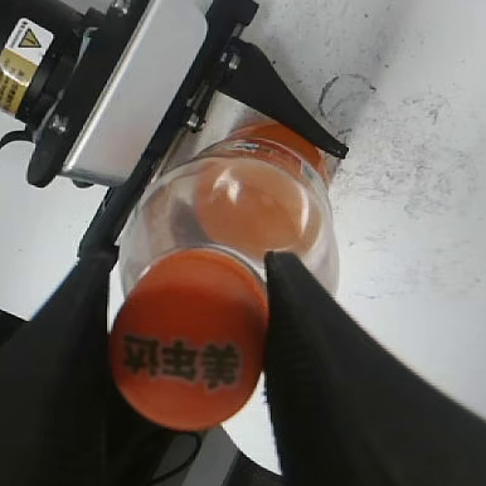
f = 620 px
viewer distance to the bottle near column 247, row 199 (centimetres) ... 15.5
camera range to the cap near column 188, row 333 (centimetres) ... 10.7
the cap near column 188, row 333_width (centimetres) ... 2.7
